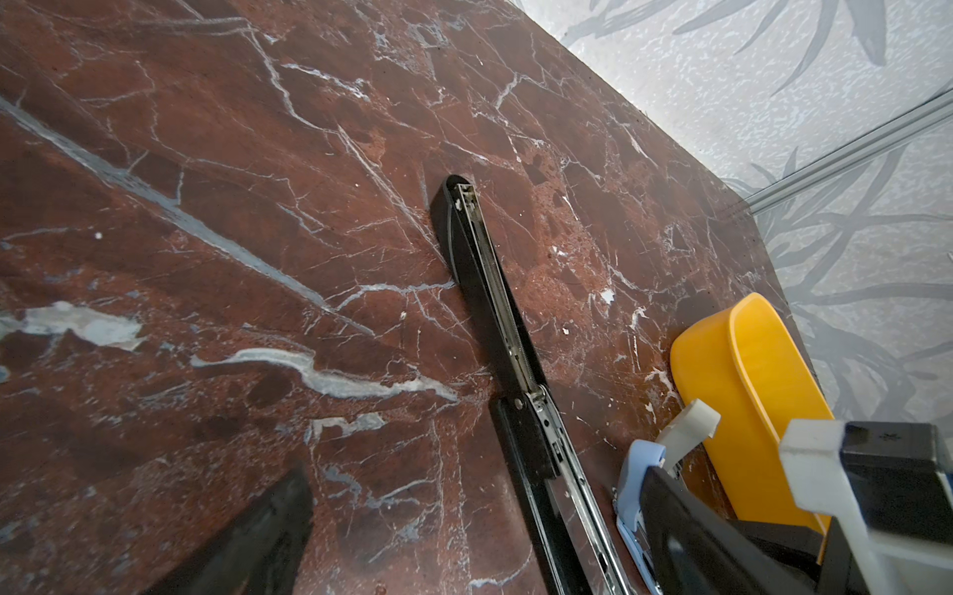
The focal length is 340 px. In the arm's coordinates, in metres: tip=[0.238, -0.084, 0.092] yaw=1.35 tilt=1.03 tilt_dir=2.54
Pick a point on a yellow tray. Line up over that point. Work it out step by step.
Yellow tray: at (739, 366)
Where the gripper would land: (374, 482)
Gap right in the image ≈ 0.267 m
Gap up in the image ≈ 0.073 m
Image right, in the arm's axes = (cos(yaw), sin(yaw)) = (cos(1.35), sin(1.35)) = (0.219, 0.976)
Image up, in the arm's axes = (-sin(yaw), cos(yaw)) = (-0.976, 0.219)
Move = gap right × image right + gap up × image up = 0.267 × (0.219, 0.976) + 0.073 × (-0.976, 0.219) = (-0.013, 0.277) m
Goal = tip + move = (0.238, -0.084) + (-0.013, 0.277) = (0.225, 0.193) m
Length of the move = √((-0.013)² + 0.277²) = 0.277 m
Lined up to begin with (within 0.02 m)? 0.277 ≥ 0.02, so no
